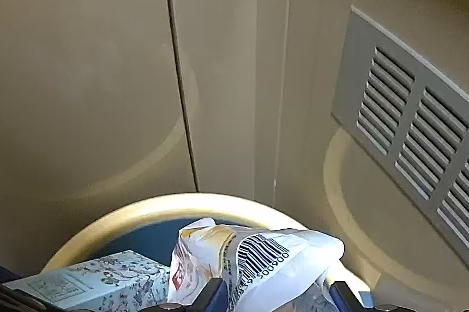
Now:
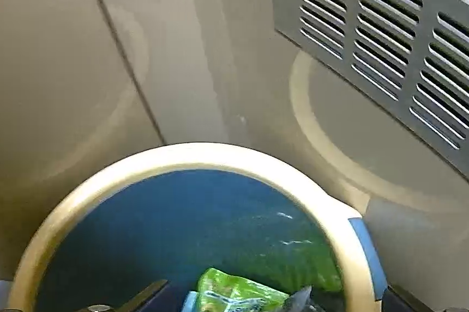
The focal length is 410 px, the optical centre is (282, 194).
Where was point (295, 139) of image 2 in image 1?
[323, 212]
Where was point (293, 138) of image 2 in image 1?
[321, 210]
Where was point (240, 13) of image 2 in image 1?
[299, 90]
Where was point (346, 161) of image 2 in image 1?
[366, 240]
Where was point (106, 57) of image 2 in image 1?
[167, 100]
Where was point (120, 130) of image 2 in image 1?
[161, 169]
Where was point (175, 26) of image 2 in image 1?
[233, 86]
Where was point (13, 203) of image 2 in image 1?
[46, 213]
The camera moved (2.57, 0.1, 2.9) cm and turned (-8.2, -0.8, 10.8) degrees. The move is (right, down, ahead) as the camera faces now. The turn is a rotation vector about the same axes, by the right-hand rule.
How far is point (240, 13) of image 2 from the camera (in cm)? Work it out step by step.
In image 1: (299, 90)
Lens distortion: too large to triangulate
Estimated depth ≈ 25.4 cm
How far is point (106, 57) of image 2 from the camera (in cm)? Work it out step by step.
In image 1: (167, 100)
Lens distortion: too large to triangulate
Estimated depth ≈ 26.6 cm
